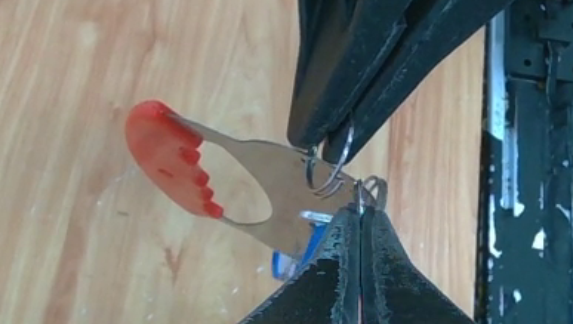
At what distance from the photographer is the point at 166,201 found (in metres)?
0.441

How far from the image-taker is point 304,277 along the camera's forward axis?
0.334 feet

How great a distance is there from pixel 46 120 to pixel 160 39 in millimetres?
96

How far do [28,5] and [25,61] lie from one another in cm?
4.5

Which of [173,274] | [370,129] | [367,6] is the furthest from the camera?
[173,274]

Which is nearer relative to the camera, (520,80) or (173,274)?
(173,274)

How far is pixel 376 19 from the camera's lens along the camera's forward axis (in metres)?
0.138

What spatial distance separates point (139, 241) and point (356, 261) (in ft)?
1.124

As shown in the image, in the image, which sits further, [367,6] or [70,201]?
[70,201]

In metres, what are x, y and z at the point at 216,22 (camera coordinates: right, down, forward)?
(-0.050, -0.104, 0.486)

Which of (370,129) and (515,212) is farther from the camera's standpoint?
(515,212)

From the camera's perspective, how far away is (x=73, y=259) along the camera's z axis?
42.8 cm

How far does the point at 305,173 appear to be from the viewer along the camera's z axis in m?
0.179

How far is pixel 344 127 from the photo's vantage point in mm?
161

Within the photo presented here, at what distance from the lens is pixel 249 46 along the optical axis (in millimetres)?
481

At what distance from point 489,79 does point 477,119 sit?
1.50 inches

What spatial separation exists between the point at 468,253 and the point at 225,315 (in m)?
0.170

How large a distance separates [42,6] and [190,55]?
0.112 meters

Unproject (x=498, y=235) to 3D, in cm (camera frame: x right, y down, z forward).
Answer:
(15.1, 5.3, 44.4)

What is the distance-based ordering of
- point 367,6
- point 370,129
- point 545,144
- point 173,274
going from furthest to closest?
point 545,144 → point 173,274 → point 370,129 → point 367,6

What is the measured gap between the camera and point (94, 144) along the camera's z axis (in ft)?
1.484

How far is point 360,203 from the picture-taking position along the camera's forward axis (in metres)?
0.147

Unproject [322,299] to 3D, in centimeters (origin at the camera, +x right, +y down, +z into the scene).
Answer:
(0.5, 1.9, 9.1)
